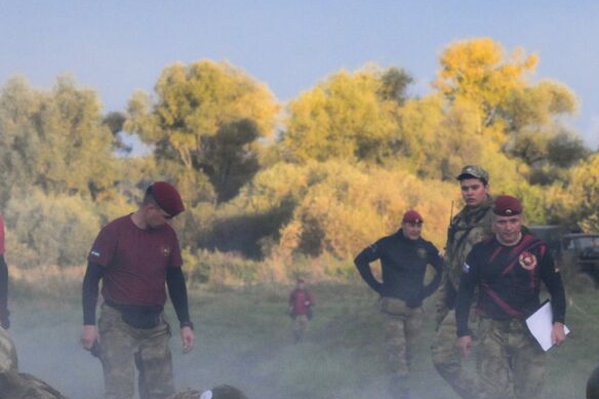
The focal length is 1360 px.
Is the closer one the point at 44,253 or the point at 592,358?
the point at 592,358

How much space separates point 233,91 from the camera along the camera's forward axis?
65.3 m

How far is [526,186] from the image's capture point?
5915 centimetres

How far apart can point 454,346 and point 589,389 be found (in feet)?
16.3

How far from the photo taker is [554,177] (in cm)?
7556

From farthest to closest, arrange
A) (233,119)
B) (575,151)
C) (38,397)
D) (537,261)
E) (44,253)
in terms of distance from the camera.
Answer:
(575,151)
(233,119)
(44,253)
(537,261)
(38,397)

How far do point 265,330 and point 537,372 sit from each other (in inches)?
477

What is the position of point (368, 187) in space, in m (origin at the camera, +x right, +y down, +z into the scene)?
(2.40, -0.42, 47.19)

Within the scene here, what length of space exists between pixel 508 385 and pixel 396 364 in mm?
3238

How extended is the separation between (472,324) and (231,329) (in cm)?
1195

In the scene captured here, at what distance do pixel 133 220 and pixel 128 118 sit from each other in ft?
180

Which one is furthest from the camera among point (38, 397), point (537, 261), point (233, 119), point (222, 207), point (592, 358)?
point (233, 119)

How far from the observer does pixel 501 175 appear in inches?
2579

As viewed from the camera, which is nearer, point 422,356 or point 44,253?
point 422,356

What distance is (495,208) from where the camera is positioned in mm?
11841

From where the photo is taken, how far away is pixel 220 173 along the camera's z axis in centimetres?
6599

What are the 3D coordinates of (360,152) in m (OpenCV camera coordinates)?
(3.09, -2.37, 68.99)

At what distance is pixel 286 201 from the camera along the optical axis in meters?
50.9

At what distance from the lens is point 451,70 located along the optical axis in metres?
79.5

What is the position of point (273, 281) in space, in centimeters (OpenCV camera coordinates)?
(-64, 202, 3331)

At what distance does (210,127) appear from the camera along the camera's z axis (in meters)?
65.1

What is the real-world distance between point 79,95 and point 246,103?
28.1 ft

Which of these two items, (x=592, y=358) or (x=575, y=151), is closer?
(x=592, y=358)
